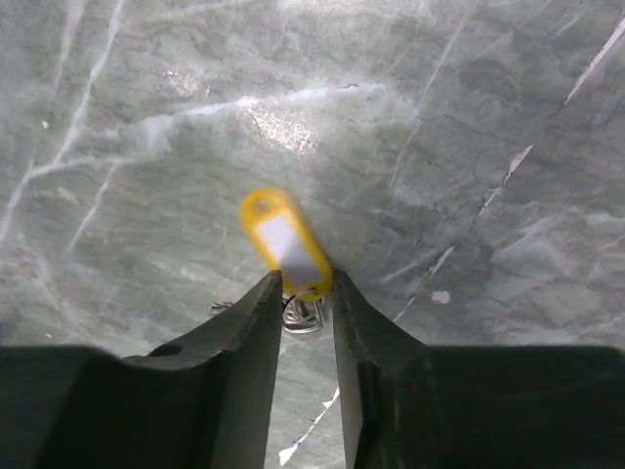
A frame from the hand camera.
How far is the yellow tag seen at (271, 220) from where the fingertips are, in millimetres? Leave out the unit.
27
